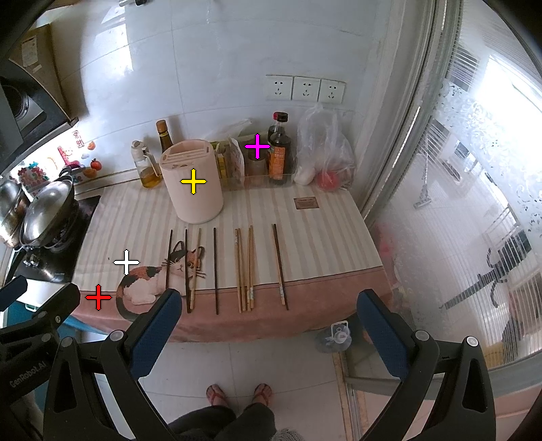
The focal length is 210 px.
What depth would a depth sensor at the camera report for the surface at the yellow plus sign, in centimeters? Its depth is about 47.5 cm.
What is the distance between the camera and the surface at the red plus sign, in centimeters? Roughly 43.3 cm.
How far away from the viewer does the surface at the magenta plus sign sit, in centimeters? The depth is 61.8 cm.
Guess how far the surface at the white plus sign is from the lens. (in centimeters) That's 50.8 cm.
